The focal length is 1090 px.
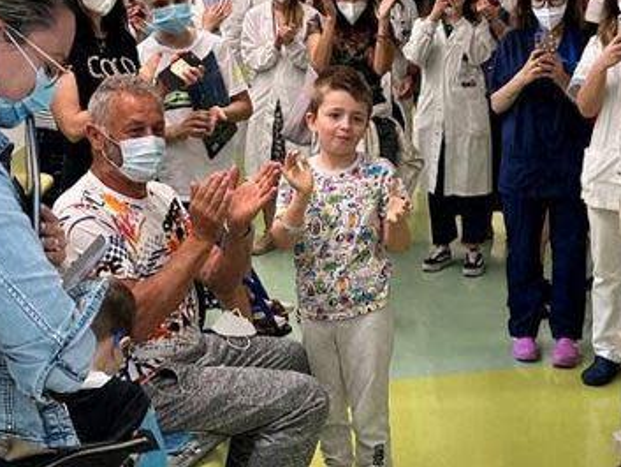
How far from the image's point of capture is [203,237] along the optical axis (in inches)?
94.3

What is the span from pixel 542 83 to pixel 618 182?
592 mm

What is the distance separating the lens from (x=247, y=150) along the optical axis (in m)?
6.46

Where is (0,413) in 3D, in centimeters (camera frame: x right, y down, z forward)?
(-46, 27, 168)

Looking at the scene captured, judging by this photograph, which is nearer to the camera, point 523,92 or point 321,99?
point 321,99

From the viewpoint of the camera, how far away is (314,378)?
2.95m

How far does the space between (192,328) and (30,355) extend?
124 cm

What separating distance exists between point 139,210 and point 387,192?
738 mm

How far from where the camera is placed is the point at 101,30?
149 inches

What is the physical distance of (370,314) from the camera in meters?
3.05

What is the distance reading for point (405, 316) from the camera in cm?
522

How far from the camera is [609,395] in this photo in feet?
13.4

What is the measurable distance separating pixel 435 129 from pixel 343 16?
76 cm

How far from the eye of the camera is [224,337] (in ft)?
10.1

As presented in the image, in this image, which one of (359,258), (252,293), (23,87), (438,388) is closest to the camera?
(23,87)

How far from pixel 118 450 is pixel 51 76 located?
67 centimetres

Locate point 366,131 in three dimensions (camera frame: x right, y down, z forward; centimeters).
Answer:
(17, -30, 322)

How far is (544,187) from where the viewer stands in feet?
14.2

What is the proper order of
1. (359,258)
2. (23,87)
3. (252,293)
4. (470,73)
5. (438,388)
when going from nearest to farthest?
(23,87)
(359,258)
(252,293)
(438,388)
(470,73)

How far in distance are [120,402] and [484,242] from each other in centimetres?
473

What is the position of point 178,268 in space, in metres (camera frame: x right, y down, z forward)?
(-0.28, 0.08, 2.35)

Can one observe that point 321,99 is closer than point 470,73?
Yes

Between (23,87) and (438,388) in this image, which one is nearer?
(23,87)
